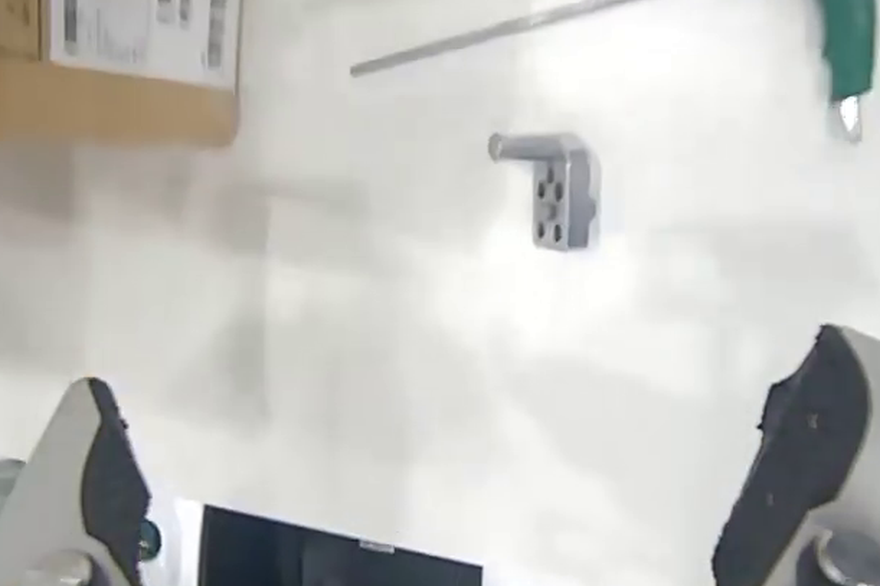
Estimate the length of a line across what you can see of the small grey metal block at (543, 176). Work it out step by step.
Real size ≈ 4.2 cm
Opposite edges: (543, 134), (543, 248)
Size in pixels = 248 - 134 = 114 px
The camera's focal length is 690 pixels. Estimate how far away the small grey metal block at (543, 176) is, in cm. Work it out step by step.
Distance from the camera = focal length · real size / size in pixels = 690 · 4.2 / 114 = 25.4 cm
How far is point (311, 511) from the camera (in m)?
0.348
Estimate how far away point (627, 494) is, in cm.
28.9
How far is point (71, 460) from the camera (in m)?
0.098
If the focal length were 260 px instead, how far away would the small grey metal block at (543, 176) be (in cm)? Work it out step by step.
Distance from the camera = focal length · real size / size in pixels = 260 · 4.2 / 114 = 9.6 cm
